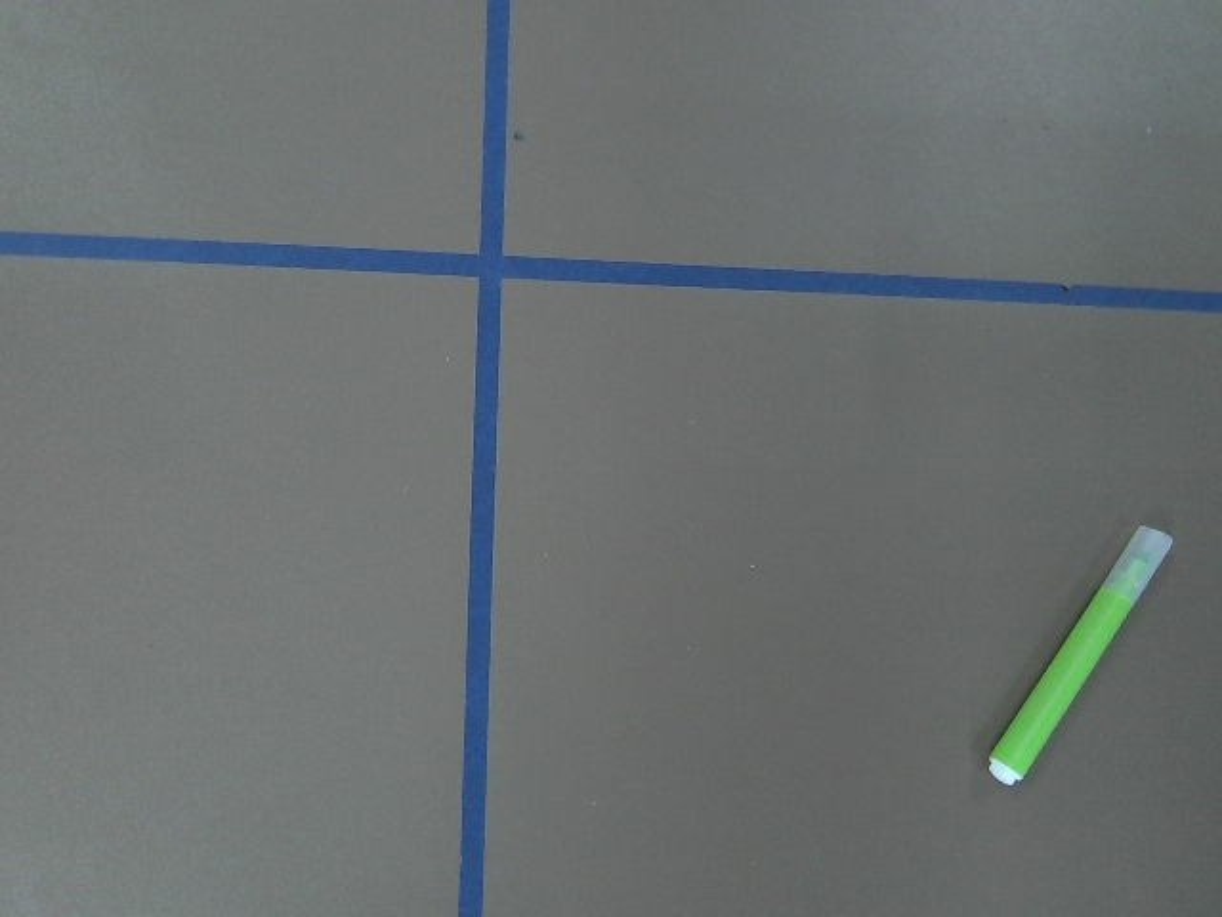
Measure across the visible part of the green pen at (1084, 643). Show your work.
True span ≈ 13.3 cm
Edge pixels: (999, 778), (1156, 532)
Span in pixels = √((1156 - 999)² + (778 - 532)²) = 292 px
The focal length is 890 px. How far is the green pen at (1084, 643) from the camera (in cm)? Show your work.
Depth = focal length × true span / span in pixels = 890 × 13.3 / 292 = 40.5 cm
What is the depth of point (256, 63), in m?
0.384
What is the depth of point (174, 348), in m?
0.376
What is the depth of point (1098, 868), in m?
0.405
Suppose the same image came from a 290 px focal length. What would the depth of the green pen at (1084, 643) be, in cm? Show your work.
Depth = focal length × true span / span in pixels = 290 × 13.3 / 292 = 13.2 cm
